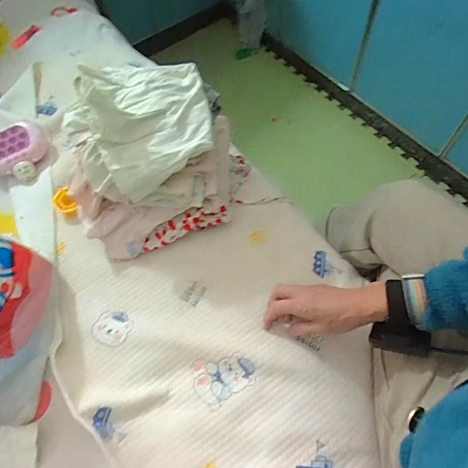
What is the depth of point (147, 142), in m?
0.498
